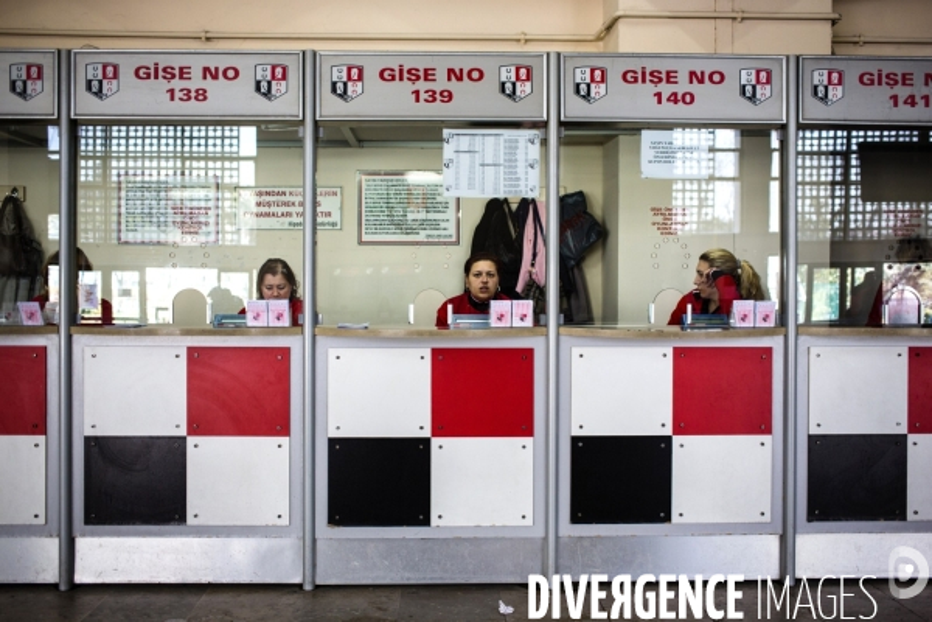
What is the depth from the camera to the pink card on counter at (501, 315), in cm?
360.9
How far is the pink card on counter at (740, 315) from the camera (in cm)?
366.6
